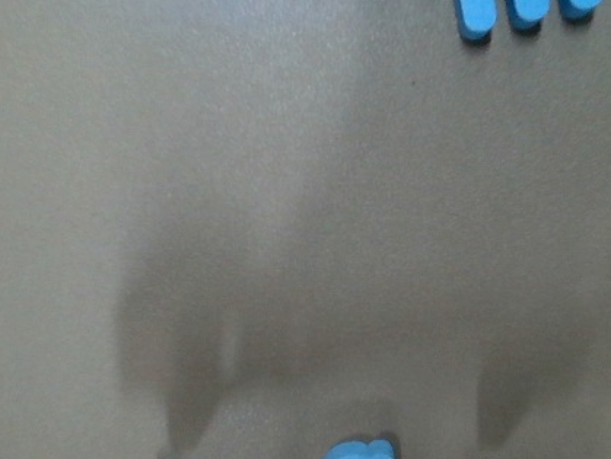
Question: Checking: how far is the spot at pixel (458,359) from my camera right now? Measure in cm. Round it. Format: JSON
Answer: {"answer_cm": 16}

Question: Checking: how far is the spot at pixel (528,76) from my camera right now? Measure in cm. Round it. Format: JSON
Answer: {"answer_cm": 15}

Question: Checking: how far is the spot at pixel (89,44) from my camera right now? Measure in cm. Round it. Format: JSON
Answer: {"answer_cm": 16}

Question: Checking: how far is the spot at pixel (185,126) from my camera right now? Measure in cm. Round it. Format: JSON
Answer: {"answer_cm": 16}

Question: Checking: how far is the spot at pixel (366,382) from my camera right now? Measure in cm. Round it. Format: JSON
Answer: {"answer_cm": 16}

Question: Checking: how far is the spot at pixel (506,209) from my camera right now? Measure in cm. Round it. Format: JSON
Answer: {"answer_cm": 16}

